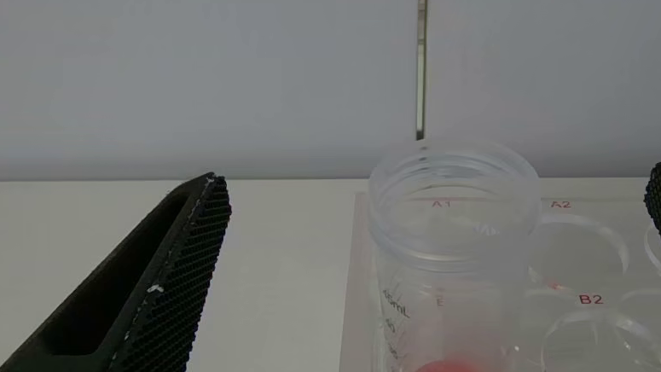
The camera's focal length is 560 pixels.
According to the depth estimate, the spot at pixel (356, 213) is 25.9 cm from the camera.
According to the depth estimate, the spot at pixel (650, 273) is 21.1 cm from the camera.
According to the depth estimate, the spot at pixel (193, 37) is 26.4 cm from the camera.
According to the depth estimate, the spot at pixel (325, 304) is 23.0 cm from the camera.
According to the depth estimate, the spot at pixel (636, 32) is 23.9 cm from the camera.
